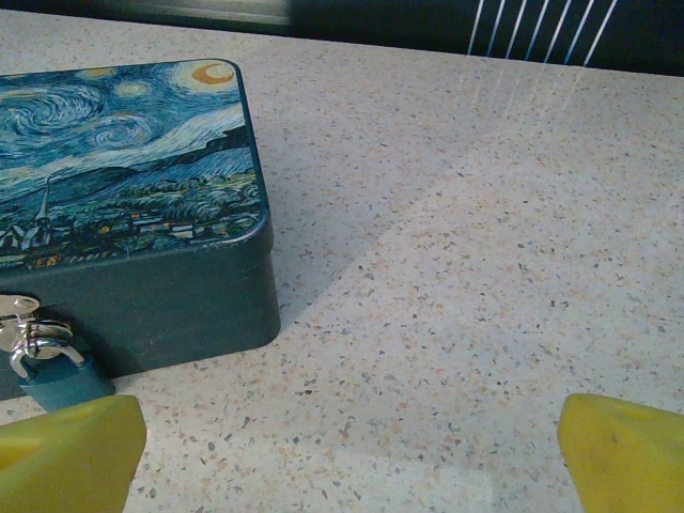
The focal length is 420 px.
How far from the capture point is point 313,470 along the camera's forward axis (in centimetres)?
15.9

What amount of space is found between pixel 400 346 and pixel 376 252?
5.8 centimetres

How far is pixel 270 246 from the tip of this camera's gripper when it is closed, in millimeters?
74

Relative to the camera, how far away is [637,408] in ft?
0.27

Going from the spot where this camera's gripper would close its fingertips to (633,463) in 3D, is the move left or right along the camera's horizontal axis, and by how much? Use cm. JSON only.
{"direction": "right", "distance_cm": 4.8}

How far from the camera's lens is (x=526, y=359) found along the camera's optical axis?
0.19 m

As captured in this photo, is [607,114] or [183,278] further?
[607,114]

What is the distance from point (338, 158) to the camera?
0.28 m

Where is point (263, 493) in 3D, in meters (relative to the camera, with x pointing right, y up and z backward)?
(-0.030, -0.086, -0.153)

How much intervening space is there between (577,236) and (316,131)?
186mm

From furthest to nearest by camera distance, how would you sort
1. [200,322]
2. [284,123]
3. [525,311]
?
[284,123]
[525,311]
[200,322]

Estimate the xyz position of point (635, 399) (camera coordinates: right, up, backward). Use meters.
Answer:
(0.128, -0.061, -0.182)

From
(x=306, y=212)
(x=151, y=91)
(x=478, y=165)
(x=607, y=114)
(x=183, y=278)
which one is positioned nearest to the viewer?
(x=183, y=278)

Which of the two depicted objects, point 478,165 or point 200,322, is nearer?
point 200,322

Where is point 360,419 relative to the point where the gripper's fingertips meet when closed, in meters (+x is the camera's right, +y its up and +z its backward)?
(0.006, -0.031, -0.079)

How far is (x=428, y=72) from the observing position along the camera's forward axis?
370 millimetres

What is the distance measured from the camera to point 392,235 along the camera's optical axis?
0.24m

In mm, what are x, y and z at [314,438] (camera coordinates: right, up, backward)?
(-12, -71, -166)

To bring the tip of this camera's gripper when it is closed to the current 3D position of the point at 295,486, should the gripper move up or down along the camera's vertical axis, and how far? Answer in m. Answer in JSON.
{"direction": "down", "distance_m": 0.050}

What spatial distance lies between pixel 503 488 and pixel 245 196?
5.72 inches

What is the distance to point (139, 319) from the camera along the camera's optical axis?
0.499ft

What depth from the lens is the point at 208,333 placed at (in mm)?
171

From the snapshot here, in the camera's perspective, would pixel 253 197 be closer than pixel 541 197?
Yes

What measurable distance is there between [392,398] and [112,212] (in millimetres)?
130

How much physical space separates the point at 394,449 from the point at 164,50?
390 mm

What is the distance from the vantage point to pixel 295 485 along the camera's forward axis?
0.16 m

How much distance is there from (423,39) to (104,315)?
1.272 ft
